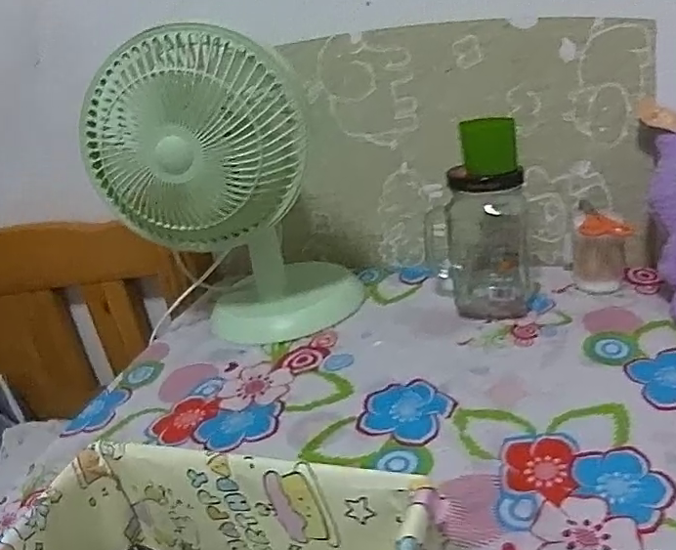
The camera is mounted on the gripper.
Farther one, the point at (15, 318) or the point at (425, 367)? the point at (15, 318)
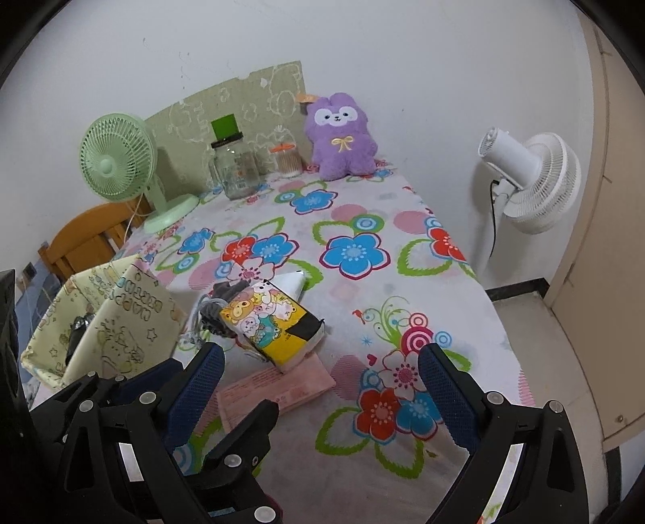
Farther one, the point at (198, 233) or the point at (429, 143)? the point at (429, 143)
